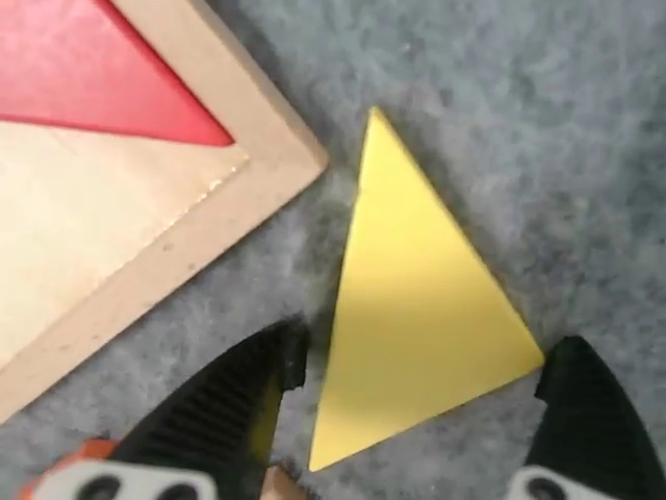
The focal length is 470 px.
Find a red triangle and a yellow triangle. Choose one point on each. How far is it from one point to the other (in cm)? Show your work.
Red triangle: pixel (77, 68), depth ~ 7.8 cm
Yellow triangle: pixel (429, 333), depth ~ 10.5 cm
Difference across the image ~ 8.0 cm
Depth difference = 10.5 - 7.8 = 2.7 cm
Straight-line distance = sqrt(difference across the image**2 + depth difference**2) = sqrt(8.0**2 + 2.7**2) = 8.4 cm
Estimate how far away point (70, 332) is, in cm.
10.4
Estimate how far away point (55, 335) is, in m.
0.10
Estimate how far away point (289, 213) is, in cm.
9.9
